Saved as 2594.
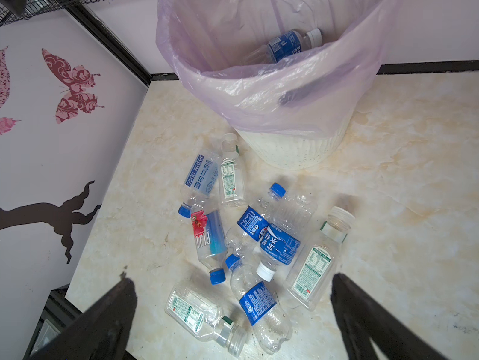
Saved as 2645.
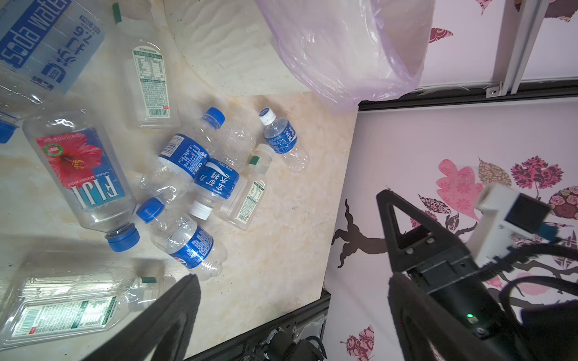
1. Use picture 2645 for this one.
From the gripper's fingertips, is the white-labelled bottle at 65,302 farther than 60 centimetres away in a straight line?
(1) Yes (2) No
(2)
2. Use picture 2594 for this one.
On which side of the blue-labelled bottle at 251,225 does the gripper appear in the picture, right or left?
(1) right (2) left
(2)
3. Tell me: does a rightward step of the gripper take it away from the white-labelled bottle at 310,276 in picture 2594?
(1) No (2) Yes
(1)
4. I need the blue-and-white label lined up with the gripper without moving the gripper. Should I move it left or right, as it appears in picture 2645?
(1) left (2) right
(2)
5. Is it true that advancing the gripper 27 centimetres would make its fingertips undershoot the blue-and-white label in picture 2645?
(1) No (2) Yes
(1)
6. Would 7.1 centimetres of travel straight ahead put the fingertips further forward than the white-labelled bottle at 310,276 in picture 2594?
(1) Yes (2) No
(2)
